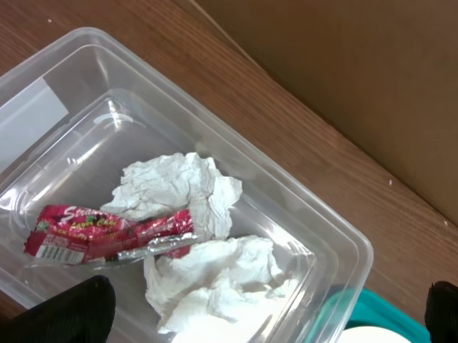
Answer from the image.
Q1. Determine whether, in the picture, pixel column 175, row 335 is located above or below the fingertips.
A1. below

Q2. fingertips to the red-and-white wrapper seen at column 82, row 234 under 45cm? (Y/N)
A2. Y

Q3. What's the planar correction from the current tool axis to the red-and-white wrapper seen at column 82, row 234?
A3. 16.9cm left and 9.9cm down

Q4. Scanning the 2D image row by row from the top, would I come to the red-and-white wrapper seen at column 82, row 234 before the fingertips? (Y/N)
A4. Y

